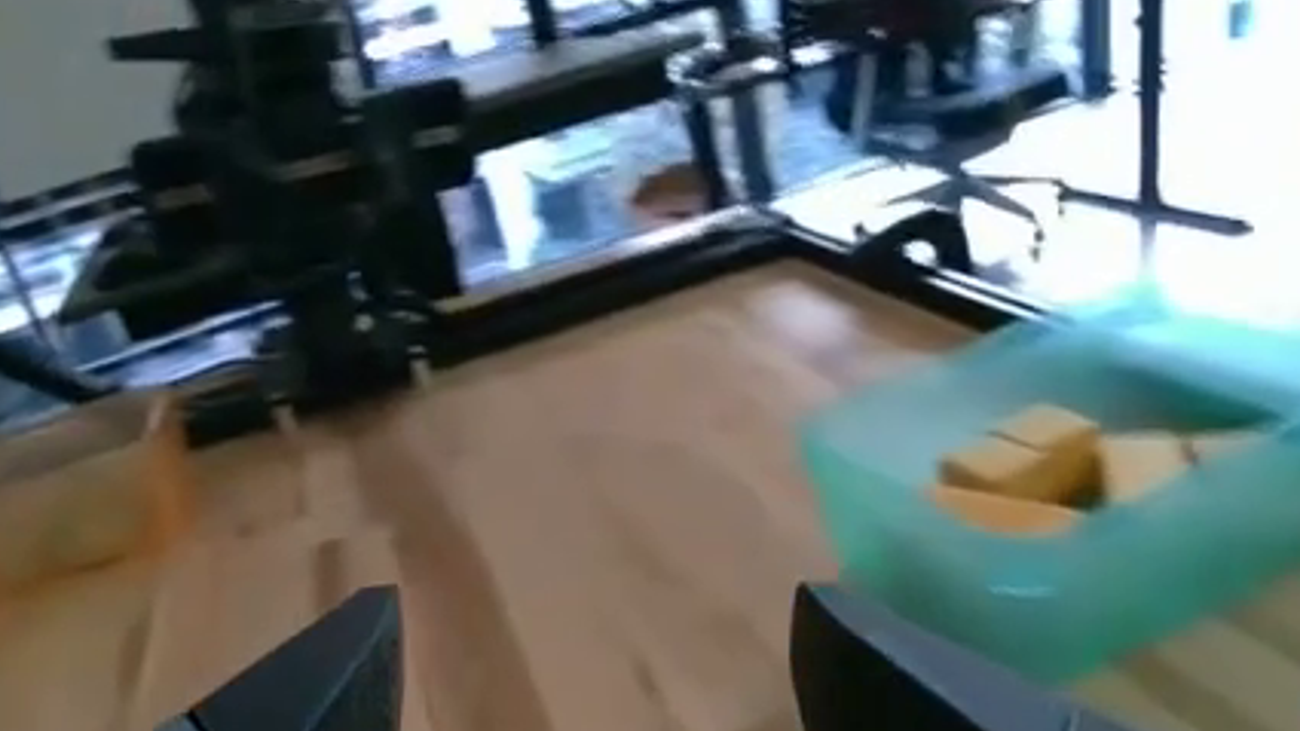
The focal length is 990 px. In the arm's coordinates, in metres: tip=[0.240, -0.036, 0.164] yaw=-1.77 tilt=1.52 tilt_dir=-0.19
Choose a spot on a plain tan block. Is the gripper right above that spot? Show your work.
Plain tan block: pixel (1145, 457)
Going straight down, the gripper lands: below the picture
Gap right in the picture ≈ 0.210 m
Gap up in the picture ≈ 0.266 m
Picture right, in the arm's axes = (cos(yaw), sin(yaw)) = (cos(-1.77), sin(-1.77)) = (-0.198, -0.980)
Picture up, in the arm's axes = (-sin(yaw), cos(yaw)) = (0.980, -0.198)
Move = gap right × picture right + gap up × picture up = 0.210 × (-0.198, -0.980) + 0.266 × (0.980, -0.198) = (0.219, -0.258) m
Goal = tip + move = (0.240, -0.036) + (0.219, -0.258) = (0.459, -0.294) m
Length of the move = √(0.219² + (-0.258)²) = 0.338 m
Lined up (within 0.02 m)? 0.338 ≥ 0.02, so no
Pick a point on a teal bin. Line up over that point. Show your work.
Teal bin: pixel (1062, 601)
Going straight down, the gripper lands: below the picture
Gap right in the picture ≈ 0.127 m
Gap up in the picture ≈ 0.164 m
Picture right, in the arm's axes = (cos(yaw), sin(yaw)) = (cos(-1.77), sin(-1.77)) = (-0.198, -0.980)
Picture up, in the arm's axes = (-sin(yaw), cos(yaw)) = (0.980, -0.198)
Move = gap right × picture right + gap up × picture up = 0.127 × (-0.198, -0.980) + 0.164 × (0.980, -0.198) = (0.136, -0.157) m
Goal = tip + move = (0.240, -0.036) + (0.136, -0.157) = (0.376, -0.193) m
Length of the move = √(0.136² + (-0.157)²) = 0.208 m
Already lined up (within 0.02 m)? 0.208 ≥ 0.02, so no
